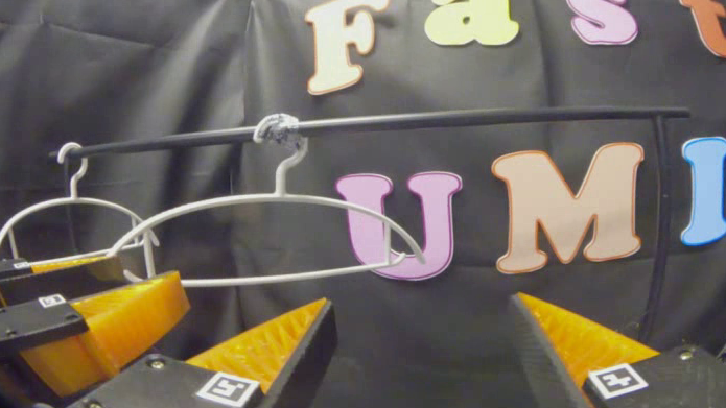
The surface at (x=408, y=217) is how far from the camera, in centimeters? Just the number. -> 77.4
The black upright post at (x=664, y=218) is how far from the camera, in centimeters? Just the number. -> 29.3
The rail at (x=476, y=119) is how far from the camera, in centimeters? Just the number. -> 31.9
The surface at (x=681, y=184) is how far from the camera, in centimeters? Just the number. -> 50.0
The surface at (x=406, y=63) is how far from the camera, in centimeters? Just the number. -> 75.4
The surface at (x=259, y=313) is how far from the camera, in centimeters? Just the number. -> 88.0
